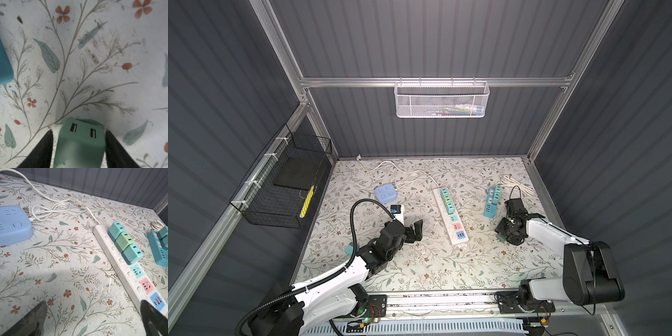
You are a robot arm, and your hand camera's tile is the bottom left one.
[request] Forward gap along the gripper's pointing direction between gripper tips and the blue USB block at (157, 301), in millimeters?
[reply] That'd be 103 millimeters.
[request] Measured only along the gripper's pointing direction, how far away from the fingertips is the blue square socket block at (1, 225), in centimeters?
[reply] Looks like 15.8 centimeters.
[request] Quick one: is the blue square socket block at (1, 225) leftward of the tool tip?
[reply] yes
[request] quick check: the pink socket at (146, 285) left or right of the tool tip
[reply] Right, I think.
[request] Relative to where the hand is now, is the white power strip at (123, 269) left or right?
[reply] I'm going with right.
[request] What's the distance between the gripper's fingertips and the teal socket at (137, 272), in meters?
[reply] 0.222 meters.
